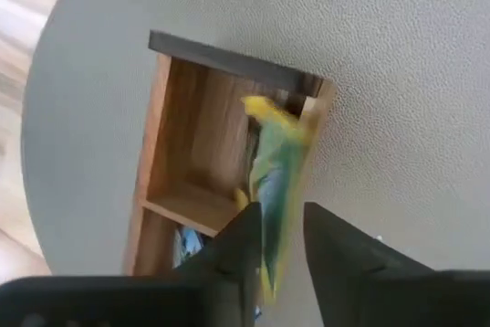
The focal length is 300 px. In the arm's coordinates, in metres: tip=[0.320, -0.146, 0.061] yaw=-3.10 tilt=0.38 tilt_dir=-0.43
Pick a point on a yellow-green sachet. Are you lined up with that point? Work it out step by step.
Yellow-green sachet: at (277, 181)
Where the gripper would land: (298, 196)
Gap right in the picture: about -0.009 m
Gap up in the picture: about 0.006 m
Picture right, in the arm's axes = (cos(yaw), sin(yaw)) = (cos(-3.10), sin(-3.10)) = (-0.999, -0.042)
Picture up, in the arm's axes = (-sin(yaw), cos(yaw)) = (0.042, -0.999)
Move = gap right * picture right + gap up * picture up = -0.009 * (-0.999, -0.042) + 0.006 * (0.042, -0.999) = (0.009, -0.006) m
New position = tip + move = (0.320, -0.146) + (0.009, -0.006) = (0.329, -0.152) m
Distance to move = sqrt(0.009^2 + (-0.006)^2) = 0.011 m
Lined up (within 0.02 m)? 0.011 < 0.02, so yes
